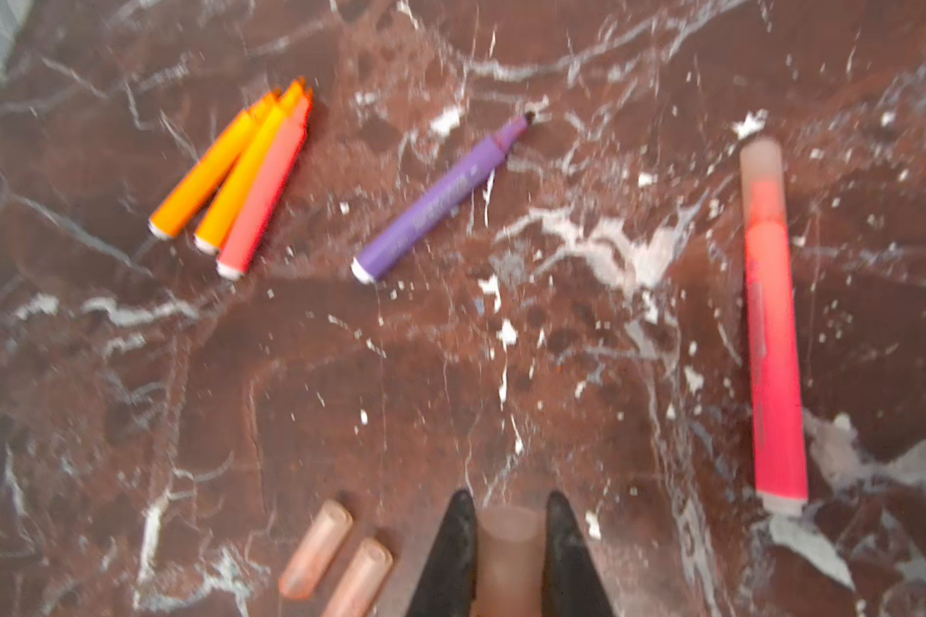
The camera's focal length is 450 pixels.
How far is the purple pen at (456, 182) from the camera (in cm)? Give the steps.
Actual size: about 12.3 cm
Edge pixels: (356, 277), (532, 113)
Apparent size = sqrt((532 - 356)^2 + (277 - 113)^2) = 241 px
Distance = focal length * actual size / apparent size = 450 * 12.3 / 241 = 23.0 cm
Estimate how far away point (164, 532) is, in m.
0.244
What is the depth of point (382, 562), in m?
0.195
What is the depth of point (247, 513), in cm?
23.2
